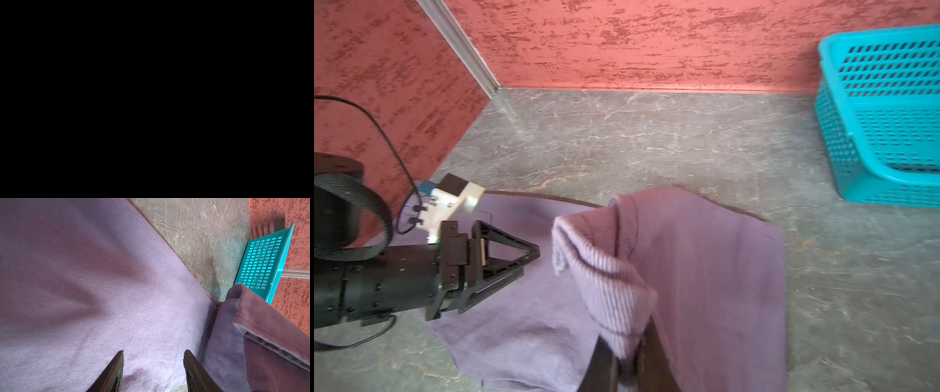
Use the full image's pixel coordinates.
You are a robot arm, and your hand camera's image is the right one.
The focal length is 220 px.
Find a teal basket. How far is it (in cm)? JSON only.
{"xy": [883, 112], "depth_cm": 37.5}
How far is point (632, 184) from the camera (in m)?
0.409
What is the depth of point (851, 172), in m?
0.288
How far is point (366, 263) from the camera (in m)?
0.190
